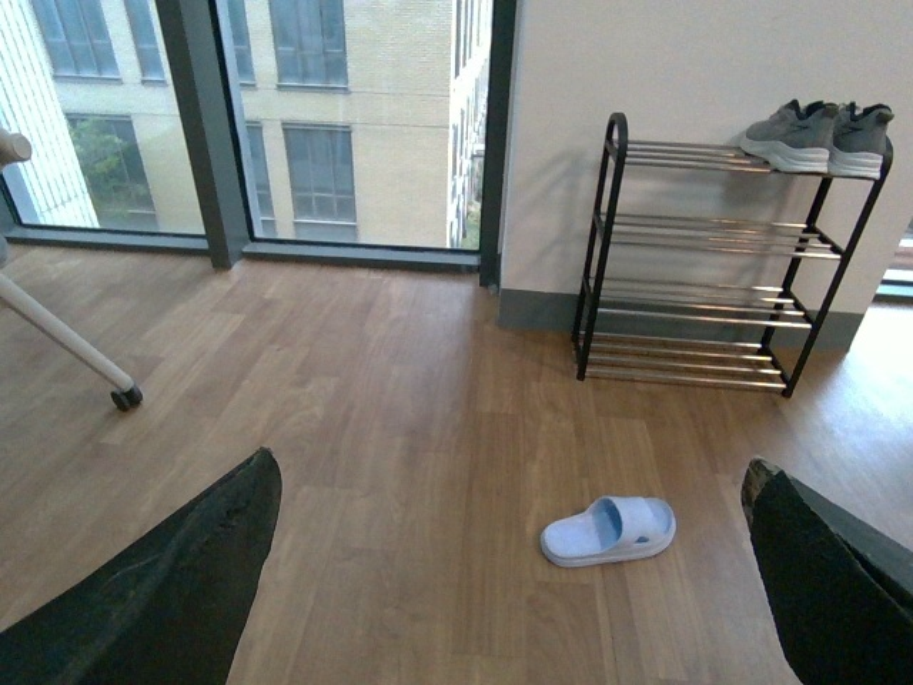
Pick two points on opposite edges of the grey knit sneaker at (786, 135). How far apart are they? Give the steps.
Physical span ≈ 11.8 cm
Edges: (781, 170), (793, 100)
Apparent span = √((793 - 781)² + (170 - 100)²) = 71 px
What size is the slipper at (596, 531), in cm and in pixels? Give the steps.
Physical span ≈ 20.7 cm
Edges: (541, 538), (676, 521)
Apparent span = √((676 - 541)² + (538 - 521)²) = 136 px
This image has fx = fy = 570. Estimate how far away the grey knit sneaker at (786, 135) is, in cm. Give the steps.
Distance from the camera = focal length × physical span / apparent span = 570 × 11.8 / 71 = 94.7 cm
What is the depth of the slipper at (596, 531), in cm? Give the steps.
Distance from the camera = focal length × physical span / apparent span = 570 × 20.7 / 136 = 86.8 cm
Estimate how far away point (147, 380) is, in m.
1.170
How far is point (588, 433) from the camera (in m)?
1.076
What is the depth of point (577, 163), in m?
1.164
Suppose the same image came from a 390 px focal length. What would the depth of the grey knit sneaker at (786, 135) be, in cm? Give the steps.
Distance from the camera = focal length × physical span / apparent span = 390 × 11.8 / 71 = 64.8 cm
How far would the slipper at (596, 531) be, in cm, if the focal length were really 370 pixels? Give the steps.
Distance from the camera = focal length × physical span / apparent span = 370 × 20.7 / 136 = 56.3 cm
